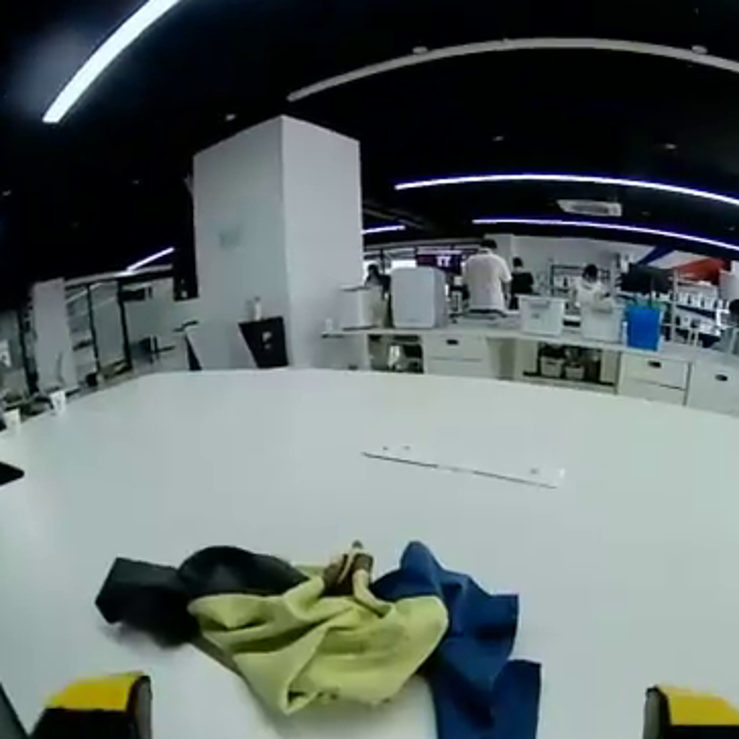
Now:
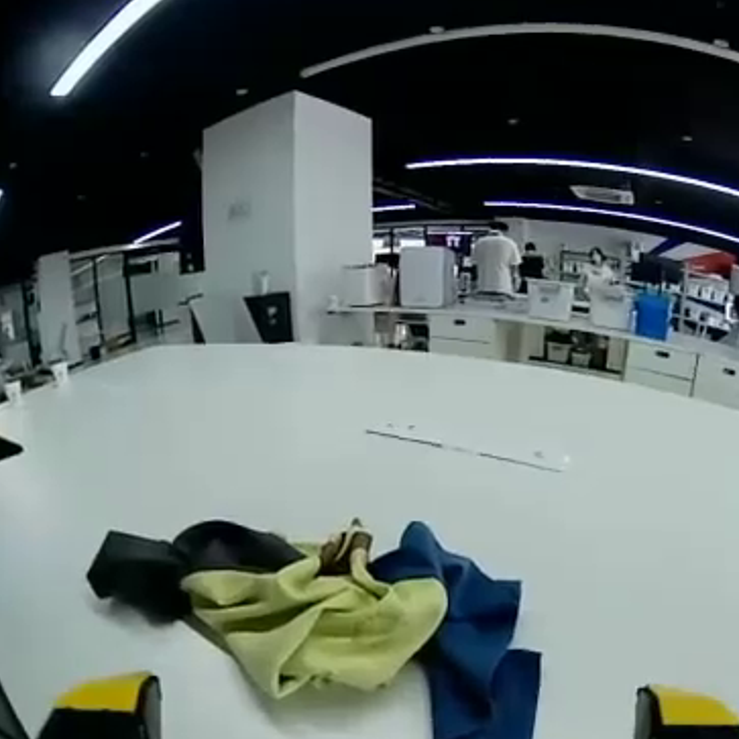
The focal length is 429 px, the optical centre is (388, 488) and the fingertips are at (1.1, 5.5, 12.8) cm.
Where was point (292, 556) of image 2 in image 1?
[296, 579]
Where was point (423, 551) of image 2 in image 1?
[423, 570]
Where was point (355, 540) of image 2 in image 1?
[356, 562]
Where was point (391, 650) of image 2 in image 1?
[395, 665]
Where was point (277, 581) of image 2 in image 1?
[283, 602]
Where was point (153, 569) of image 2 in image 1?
[161, 593]
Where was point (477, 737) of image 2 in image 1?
out of view
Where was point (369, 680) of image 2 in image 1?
[374, 695]
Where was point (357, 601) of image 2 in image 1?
[360, 619]
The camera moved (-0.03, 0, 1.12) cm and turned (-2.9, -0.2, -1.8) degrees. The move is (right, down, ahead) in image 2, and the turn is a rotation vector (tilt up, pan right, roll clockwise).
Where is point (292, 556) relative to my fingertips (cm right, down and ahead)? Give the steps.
Match in image 1: (296, 579)
Lens distortion: small
With the camera's turn undone = (296, 579) rotated by (2.9, 0.2, 1.8) degrees = (296, 554)
Parallax in x = 296 − 292 = 4 px, too small to triangulate
Depth ≈ 32.9 cm
Right of the camera ≈ -7.6 cm
Down from the camera ≈ 5.4 cm
Offset = (right, down, depth) − fingertips = (-7.6, 5.4, 32.9) − (1.1, 5.5, 12.8) = (-8.7, -0.1, 20.1) cm
Between the fingers? no
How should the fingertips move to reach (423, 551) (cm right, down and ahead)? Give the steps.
Match in image 1: (423, 570)
Lens distortion: small
With the camera's turn undone = (423, 570) rotated by (2.9, 0.2, 1.8) degrees = (422, 549)
Parallax in y = 549 − 551 = -2 px, too small to triangulate
Depth ≈ 29.8 cm
Right of the camera = (x − centre x) × depth ÷ focal length = (423 − 388) × 29.8 ÷ 429 = 2.4 cm
Down from the camera = (y − centre y) × depth ÷ focal length = (551 − 488) × 29.8 ÷ 429 = 4.4 cm
Offset = (right, down, depth) − fingertips = (2.4, 4.4, 29.8) − (1.1, 5.5, 12.8) = (1.3, -1.1, 17.0) cm
Between the fingers? no
